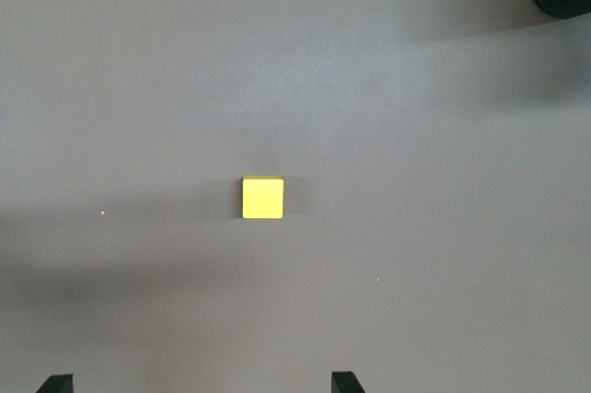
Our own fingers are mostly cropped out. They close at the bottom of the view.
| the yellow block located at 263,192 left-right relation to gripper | Right. |
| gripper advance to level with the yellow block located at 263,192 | 15.1 inches. |
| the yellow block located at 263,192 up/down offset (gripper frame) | Up by 2.0 inches. |
